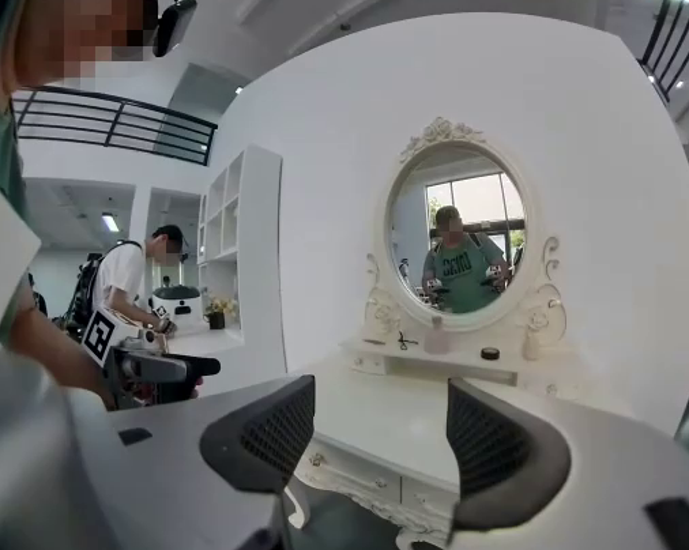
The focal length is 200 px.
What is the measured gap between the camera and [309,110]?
3.533ft

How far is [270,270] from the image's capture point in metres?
1.185

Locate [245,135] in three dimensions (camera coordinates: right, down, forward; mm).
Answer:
(-1007, -1367, 1759)

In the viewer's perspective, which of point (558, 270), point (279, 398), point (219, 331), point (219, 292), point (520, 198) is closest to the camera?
point (279, 398)

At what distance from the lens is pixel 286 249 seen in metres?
1.169

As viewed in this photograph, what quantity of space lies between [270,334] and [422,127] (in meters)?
1.250

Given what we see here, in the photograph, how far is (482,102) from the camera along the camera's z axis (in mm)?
472

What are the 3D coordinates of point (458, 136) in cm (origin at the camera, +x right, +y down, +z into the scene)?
(34.9, -45.1, 52.6)

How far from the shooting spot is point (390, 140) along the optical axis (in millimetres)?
709

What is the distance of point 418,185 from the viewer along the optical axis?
65.4cm

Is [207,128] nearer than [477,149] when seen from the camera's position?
No

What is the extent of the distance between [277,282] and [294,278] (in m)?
0.169

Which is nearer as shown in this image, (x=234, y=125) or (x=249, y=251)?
(x=249, y=251)

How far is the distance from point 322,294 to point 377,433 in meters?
0.674

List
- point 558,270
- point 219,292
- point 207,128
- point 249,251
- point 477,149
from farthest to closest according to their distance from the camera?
1. point 207,128
2. point 219,292
3. point 249,251
4. point 477,149
5. point 558,270

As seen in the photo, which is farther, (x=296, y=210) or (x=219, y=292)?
(x=219, y=292)

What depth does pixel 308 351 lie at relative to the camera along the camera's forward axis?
1052mm

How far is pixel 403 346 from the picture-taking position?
62.0 centimetres

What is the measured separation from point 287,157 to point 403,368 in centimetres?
131.8

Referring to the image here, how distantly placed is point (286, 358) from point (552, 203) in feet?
4.676

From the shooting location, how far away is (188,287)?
199.1cm

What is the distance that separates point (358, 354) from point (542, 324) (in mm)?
566

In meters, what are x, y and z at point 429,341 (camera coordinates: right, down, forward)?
(0.251, 0.198, 0.559)
